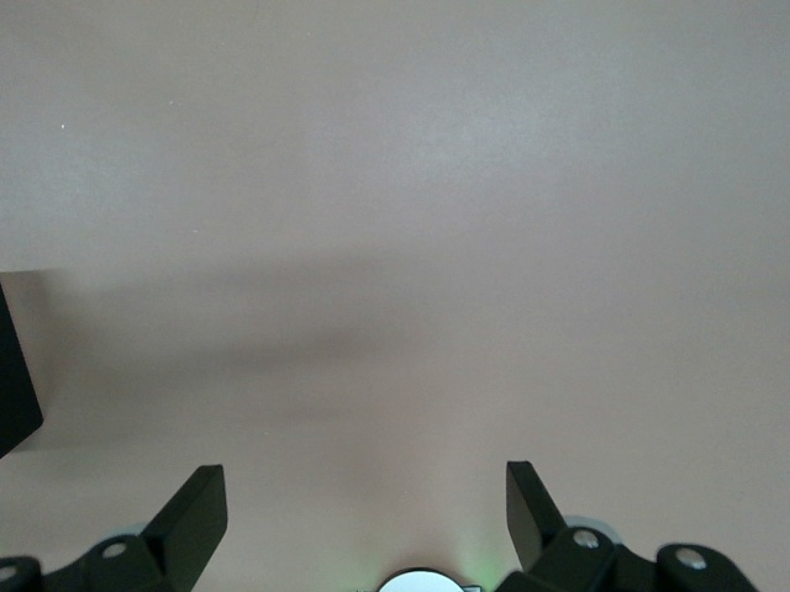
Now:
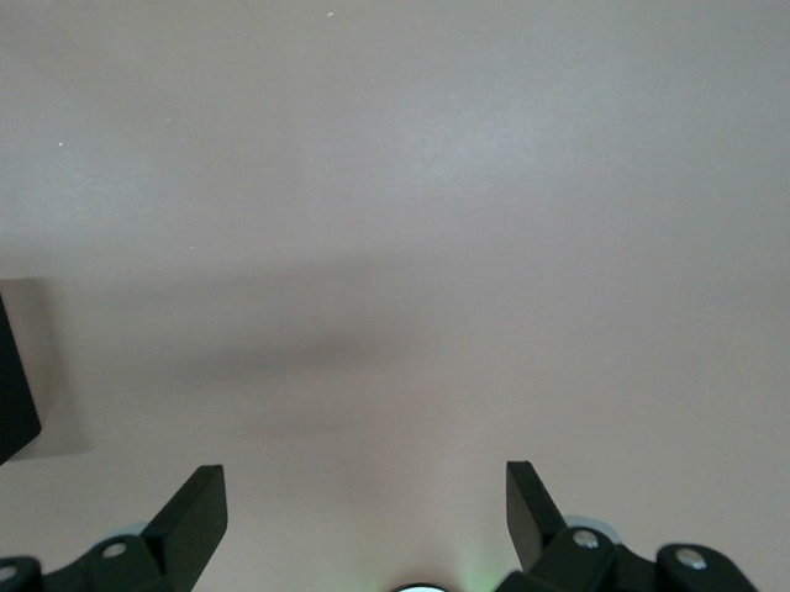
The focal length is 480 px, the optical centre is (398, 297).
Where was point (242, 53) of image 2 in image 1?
[246, 36]
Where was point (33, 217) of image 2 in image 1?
[36, 200]
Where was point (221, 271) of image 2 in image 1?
[224, 256]
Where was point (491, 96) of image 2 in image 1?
[496, 82]
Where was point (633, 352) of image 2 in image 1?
[634, 339]
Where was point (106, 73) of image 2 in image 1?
[109, 54]
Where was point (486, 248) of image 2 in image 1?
[489, 235]
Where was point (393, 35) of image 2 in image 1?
[398, 18]
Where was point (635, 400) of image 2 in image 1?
[635, 387]
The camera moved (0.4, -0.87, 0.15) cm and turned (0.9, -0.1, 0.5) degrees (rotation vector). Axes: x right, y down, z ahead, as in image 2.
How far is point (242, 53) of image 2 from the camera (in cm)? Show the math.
Same point in image 1: (246, 36)
Lens distortion: small
With the camera's turn undone = (246, 36) rotated by (-0.9, 0.1, -0.5) degrees = (246, 47)
Parallax in y = 47 - 53 = -6 px, too small to triangulate
Estimated depth ≈ 55.5 cm
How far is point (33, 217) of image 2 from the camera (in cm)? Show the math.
Same point in image 1: (36, 200)
Lens distortion: small
With the camera's turn undone = (36, 200) rotated by (-0.9, 0.1, -0.5) degrees = (38, 211)
Parallax in y = 211 - 217 = -6 px, too small to triangulate
Estimated depth ≈ 60.3 cm
